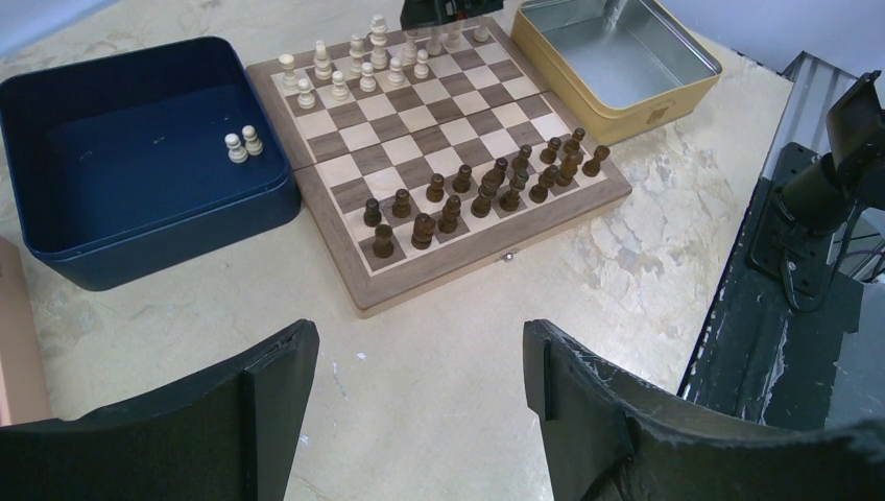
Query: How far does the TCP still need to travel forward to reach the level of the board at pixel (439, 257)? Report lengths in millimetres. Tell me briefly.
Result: 170 mm ahead.
